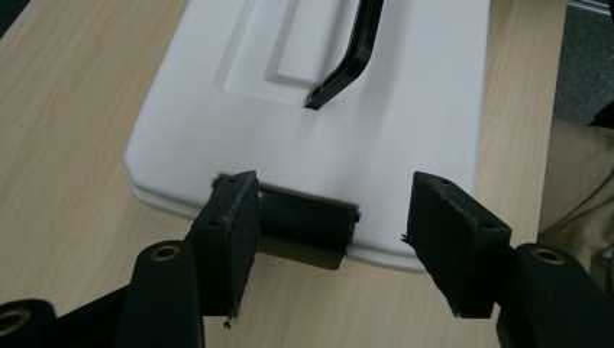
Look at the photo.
depth reading for pixel <440, 260> ... 8.4 cm
distance from camera to pixel <194, 237> ... 7.0 cm
range the black latch at <303, 226> to pixel <359, 212> ... 2.7 cm
